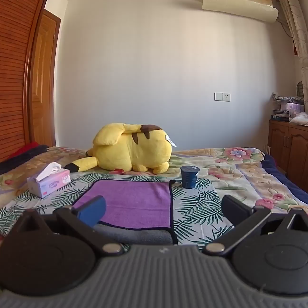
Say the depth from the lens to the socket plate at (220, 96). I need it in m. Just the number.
1.639
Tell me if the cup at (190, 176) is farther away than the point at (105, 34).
No.
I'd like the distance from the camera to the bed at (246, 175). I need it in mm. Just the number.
725
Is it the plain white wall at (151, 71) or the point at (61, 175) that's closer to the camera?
point at (61, 175)
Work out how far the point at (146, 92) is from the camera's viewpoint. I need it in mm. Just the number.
1714
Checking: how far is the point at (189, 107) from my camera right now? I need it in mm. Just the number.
1705
